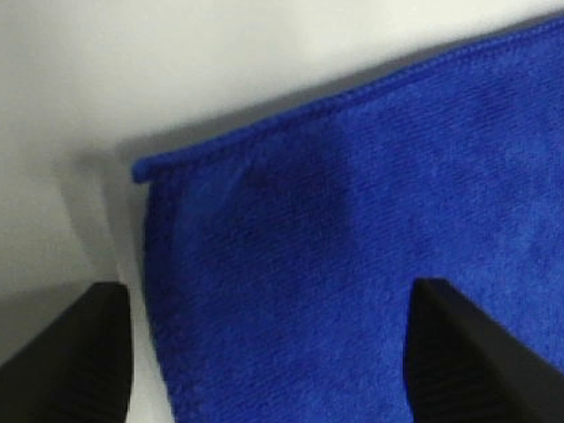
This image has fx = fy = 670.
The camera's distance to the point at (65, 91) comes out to 11.5 centimeters.
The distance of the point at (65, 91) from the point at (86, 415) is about 5.4 centimeters.
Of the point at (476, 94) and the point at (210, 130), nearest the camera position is the point at (210, 130).
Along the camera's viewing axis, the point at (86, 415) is 9.7 centimeters out.
